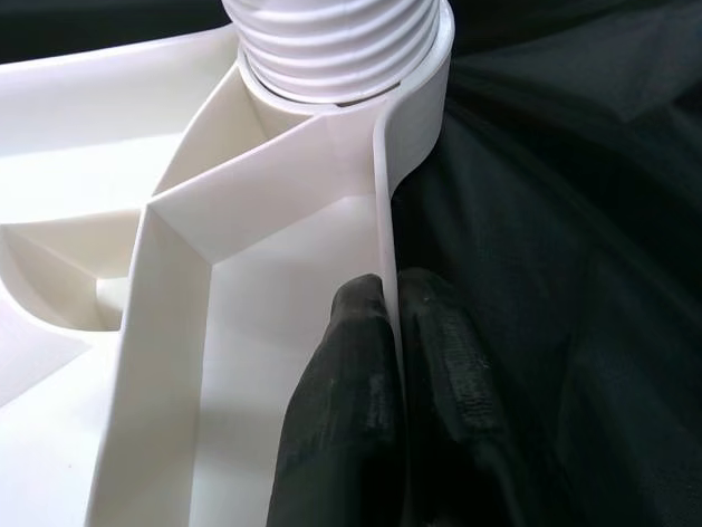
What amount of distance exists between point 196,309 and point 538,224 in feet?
0.316

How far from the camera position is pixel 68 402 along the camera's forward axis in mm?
135

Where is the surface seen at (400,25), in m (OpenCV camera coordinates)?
(0.010, -0.049, 0.093)

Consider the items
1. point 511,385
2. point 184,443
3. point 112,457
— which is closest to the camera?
point 511,385

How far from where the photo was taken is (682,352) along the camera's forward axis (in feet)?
0.319

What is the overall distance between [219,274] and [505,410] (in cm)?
10.2

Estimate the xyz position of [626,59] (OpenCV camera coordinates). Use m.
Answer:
(0.081, -0.060, 0.131)

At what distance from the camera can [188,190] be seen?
0.113 m

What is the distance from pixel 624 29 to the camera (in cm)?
13.5

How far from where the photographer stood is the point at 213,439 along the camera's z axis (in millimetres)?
116

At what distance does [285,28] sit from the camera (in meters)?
0.091

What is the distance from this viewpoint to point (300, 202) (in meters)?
0.130

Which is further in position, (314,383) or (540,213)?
(540,213)

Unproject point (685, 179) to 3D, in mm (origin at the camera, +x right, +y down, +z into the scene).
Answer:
(87, -22, 116)

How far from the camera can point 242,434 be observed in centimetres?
11.5

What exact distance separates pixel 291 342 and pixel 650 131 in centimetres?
11.3

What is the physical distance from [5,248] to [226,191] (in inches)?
2.57

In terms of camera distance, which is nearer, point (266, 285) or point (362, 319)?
point (362, 319)

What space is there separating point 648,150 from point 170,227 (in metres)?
0.131

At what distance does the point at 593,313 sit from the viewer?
103mm

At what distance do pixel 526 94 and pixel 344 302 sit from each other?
0.322 feet

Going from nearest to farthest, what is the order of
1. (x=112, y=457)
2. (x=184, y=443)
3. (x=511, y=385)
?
(x=511, y=385), (x=112, y=457), (x=184, y=443)

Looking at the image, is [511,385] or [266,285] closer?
[511,385]
